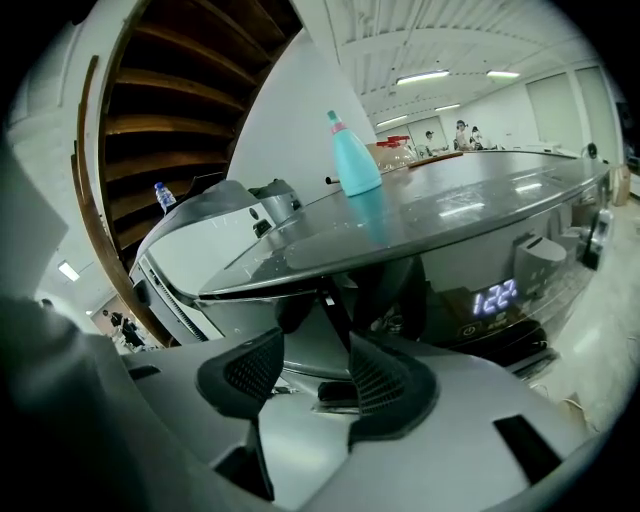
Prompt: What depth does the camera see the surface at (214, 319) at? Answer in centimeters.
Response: 14.1 cm.

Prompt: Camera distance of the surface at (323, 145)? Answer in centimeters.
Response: Looks like 130.6 cm.

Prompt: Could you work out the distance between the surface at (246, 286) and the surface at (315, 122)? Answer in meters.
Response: My estimate is 1.685 m.

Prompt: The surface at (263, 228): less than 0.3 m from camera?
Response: No

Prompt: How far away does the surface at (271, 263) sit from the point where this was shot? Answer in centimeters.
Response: Depth: 12.7 cm.

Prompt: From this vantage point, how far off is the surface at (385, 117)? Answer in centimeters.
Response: Approximately 308.2 cm.

